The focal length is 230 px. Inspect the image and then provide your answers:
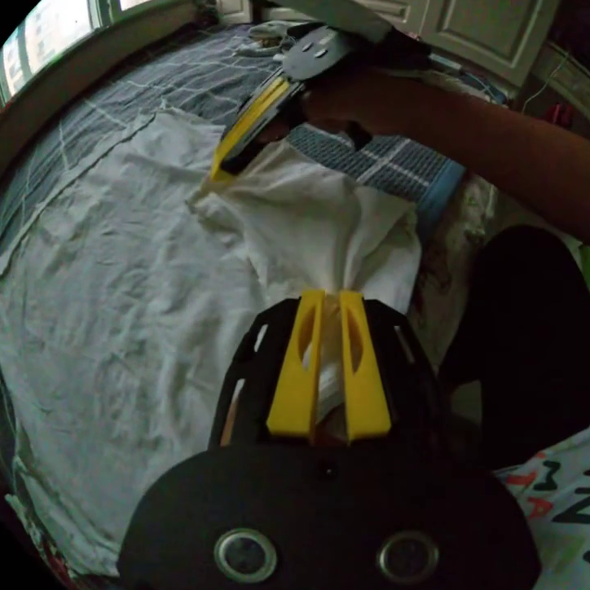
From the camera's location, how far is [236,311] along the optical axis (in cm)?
23.1

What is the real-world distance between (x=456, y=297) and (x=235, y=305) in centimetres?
25.1

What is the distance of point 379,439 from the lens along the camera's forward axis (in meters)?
0.06

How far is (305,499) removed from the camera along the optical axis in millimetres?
41

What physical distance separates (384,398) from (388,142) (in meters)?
0.40

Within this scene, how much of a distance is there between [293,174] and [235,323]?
0.17m

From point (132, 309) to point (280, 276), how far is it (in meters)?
0.18

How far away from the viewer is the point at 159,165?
0.29 metres

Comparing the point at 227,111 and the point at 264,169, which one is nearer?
the point at 264,169

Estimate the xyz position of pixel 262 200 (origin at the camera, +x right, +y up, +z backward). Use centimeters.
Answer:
(-3.8, 10.3, -24.3)

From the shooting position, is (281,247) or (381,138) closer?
(281,247)

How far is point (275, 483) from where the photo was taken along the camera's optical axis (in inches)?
1.75

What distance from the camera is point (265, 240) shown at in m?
0.23

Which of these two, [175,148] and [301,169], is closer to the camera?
[301,169]

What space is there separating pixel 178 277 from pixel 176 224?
73 millimetres

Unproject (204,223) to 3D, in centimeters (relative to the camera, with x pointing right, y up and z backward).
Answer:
(-11.2, 8.6, -26.6)

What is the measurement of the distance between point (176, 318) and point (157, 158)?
0.27 metres

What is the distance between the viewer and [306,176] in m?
0.24

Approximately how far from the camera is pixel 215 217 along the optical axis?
0.826 feet

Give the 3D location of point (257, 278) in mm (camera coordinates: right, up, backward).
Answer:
(-39, 17, -241)

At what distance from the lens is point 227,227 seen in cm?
25.7
